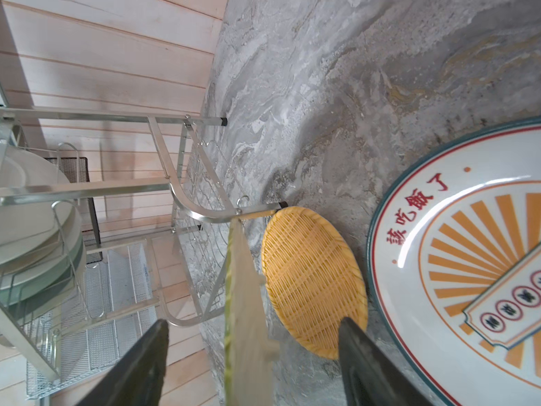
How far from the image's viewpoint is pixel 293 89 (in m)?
0.308

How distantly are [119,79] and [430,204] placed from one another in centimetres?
57.0

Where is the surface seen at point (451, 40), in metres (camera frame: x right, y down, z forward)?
(0.131, -0.112, 0.179)

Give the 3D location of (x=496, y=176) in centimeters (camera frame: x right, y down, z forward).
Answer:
(14.8, -1.6, 16.5)

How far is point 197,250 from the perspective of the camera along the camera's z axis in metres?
0.724

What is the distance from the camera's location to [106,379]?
0.204 feet

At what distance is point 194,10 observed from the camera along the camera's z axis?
422 millimetres

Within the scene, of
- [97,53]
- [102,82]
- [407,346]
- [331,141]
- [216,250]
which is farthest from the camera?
[216,250]

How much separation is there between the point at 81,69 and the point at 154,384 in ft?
1.828

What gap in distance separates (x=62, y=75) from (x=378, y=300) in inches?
24.31

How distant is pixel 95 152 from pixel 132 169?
0.355ft

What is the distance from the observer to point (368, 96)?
0.233 meters

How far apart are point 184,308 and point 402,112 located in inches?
36.04

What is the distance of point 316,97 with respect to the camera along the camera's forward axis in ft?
0.922

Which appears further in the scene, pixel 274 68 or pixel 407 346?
pixel 274 68

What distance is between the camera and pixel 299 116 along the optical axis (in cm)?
30.7

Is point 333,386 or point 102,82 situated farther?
point 102,82

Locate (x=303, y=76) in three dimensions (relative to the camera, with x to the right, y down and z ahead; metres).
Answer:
(0.040, -0.149, 0.293)

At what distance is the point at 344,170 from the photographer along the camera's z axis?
264 millimetres

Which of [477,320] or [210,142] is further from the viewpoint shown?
[210,142]

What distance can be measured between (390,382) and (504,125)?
160mm

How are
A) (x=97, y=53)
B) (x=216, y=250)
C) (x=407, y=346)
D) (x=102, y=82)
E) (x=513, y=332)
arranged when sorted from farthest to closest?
(x=216, y=250)
(x=102, y=82)
(x=97, y=53)
(x=407, y=346)
(x=513, y=332)

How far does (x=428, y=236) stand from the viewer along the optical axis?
0.202 m
